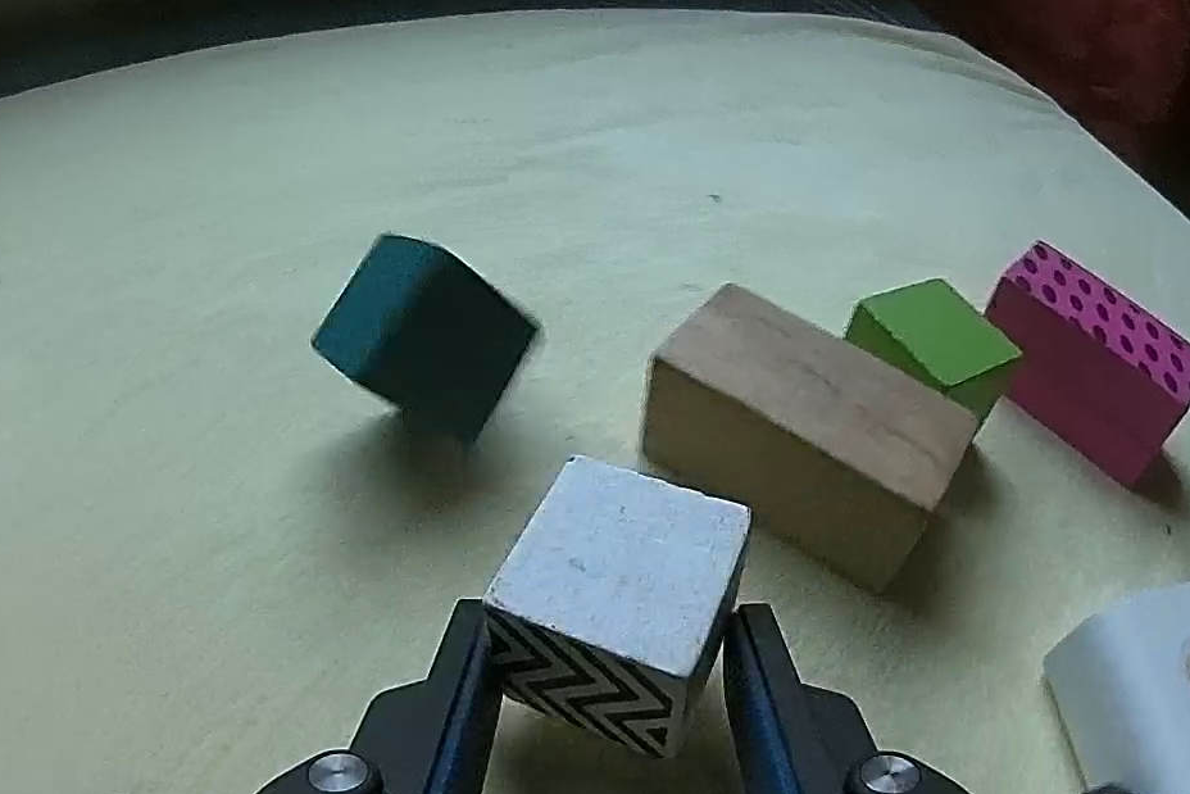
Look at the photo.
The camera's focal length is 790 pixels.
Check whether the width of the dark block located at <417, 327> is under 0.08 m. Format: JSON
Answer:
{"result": true}
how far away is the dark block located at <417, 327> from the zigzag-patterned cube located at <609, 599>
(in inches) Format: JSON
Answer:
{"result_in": 2.5}
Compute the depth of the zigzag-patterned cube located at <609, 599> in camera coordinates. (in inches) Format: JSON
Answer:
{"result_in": 3.9}
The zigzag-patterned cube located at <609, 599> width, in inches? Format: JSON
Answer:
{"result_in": 1.2}
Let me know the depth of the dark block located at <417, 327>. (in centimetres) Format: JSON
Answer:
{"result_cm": 13.8}
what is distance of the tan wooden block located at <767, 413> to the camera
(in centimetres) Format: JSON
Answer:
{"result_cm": 13.9}
